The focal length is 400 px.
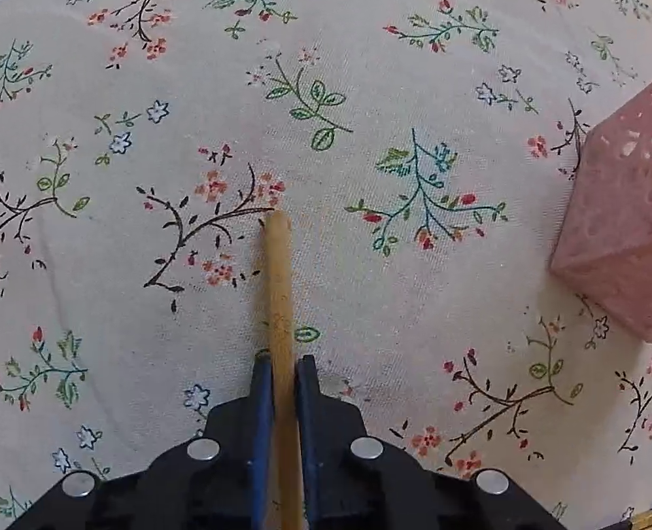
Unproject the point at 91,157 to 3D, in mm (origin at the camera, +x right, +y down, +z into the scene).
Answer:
(-89, -42, 131)

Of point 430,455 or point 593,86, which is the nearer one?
point 430,455

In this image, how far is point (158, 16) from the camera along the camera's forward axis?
141mm

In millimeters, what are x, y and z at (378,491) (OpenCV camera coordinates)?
(11, 42, 67)

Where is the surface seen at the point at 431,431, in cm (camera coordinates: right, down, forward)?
(3.6, 5.5, 12.5)

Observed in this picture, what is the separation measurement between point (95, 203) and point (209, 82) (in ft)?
0.20

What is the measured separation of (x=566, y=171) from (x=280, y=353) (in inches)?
5.17

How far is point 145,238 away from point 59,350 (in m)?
0.05

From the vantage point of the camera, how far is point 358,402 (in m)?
0.12

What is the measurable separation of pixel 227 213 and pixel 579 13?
0.687ft

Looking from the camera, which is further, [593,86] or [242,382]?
[593,86]

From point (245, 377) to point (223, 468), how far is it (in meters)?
0.05

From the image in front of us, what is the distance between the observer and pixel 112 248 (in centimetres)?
12.7

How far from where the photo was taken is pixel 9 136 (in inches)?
5.19

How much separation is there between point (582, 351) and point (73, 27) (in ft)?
0.86

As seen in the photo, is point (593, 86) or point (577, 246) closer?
point (577, 246)

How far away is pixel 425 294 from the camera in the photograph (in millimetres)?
131

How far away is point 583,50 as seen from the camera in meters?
0.15

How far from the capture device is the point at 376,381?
126mm

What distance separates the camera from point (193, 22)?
14.1 cm

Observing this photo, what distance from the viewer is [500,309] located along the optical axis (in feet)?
0.43
